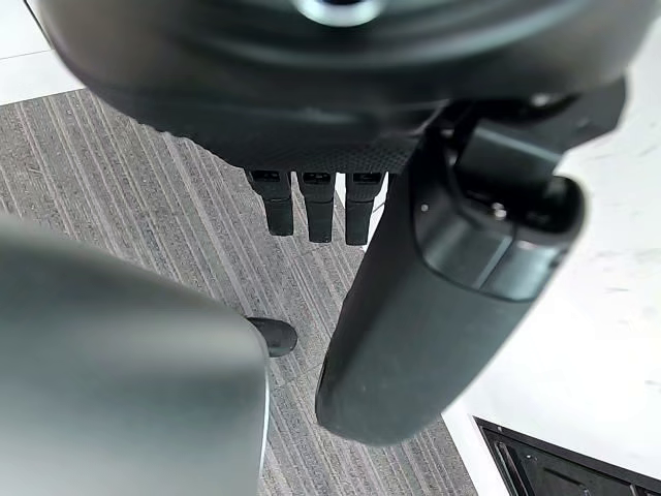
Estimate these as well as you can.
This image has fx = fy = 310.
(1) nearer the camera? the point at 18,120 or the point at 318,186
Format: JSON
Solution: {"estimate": "point at 318,186"}
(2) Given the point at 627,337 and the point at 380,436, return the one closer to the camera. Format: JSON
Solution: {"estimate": "point at 380,436"}
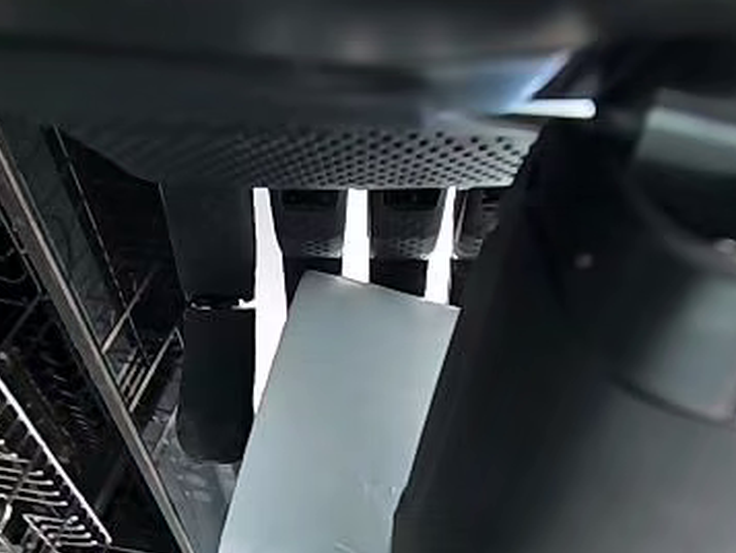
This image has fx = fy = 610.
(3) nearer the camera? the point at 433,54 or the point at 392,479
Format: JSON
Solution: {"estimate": "point at 433,54"}
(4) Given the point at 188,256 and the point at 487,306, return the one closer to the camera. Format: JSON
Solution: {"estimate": "point at 487,306"}
